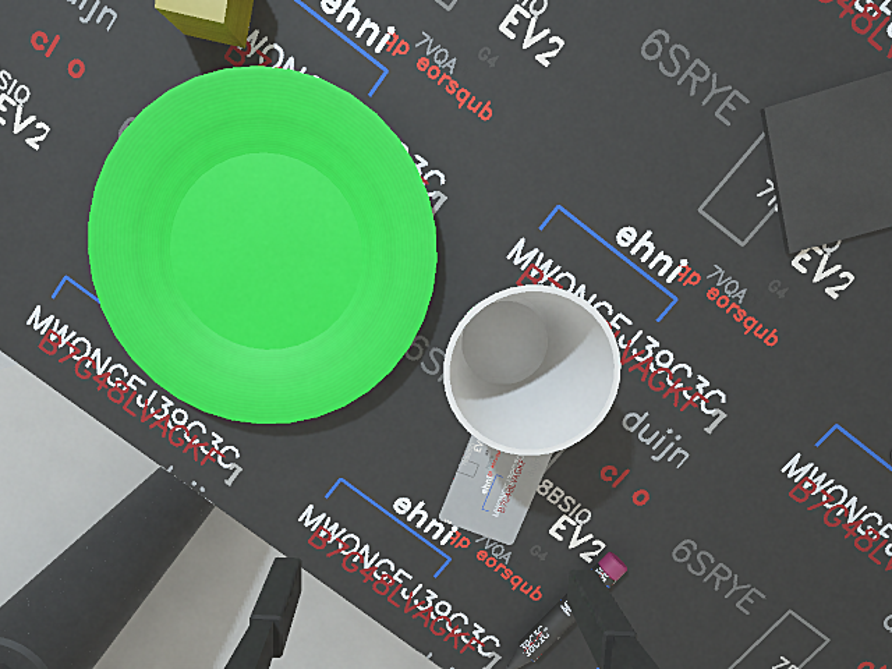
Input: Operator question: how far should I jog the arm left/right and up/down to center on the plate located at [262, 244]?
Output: Left by 0.095 m, up by 0.083 m.
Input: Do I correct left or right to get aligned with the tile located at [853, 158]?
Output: Right.
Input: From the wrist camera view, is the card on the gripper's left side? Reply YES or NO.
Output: NO.
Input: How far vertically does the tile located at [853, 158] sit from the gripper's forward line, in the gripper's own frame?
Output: Up by 0.132 m.
